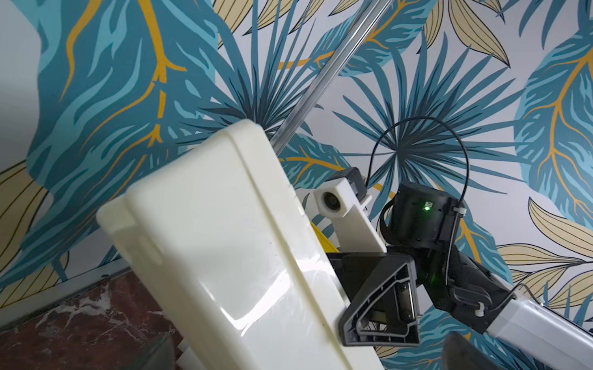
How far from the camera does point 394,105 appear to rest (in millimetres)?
678

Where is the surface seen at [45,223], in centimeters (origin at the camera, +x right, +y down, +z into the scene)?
(-28.8, 4.2, 32.3)

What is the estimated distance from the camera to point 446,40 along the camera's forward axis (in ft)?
2.065

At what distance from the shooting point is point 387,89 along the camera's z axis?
678 millimetres

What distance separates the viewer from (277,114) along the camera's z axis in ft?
2.219

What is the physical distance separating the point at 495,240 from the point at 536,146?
0.729ft

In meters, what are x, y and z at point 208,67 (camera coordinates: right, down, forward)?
(-0.118, -0.148, 0.373)

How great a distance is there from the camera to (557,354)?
30.1 centimetres

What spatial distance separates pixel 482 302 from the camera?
284 mm

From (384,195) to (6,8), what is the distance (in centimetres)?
68.1

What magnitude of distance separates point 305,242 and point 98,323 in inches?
15.07

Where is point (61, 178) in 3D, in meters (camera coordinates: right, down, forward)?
(-0.251, -0.006, 0.301)

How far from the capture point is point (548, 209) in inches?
23.84

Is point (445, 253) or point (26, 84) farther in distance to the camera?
point (445, 253)

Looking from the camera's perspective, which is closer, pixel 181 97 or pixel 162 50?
pixel 162 50

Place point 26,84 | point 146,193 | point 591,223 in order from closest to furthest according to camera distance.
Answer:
1. point 146,193
2. point 26,84
3. point 591,223

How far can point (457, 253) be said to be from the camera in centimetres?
30.8

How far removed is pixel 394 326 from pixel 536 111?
65.1cm

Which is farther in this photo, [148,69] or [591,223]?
[591,223]

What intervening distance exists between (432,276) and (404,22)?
22.99 inches

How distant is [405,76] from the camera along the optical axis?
663mm

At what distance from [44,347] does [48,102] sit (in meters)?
0.277

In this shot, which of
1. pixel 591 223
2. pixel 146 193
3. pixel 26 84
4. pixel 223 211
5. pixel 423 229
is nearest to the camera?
pixel 146 193
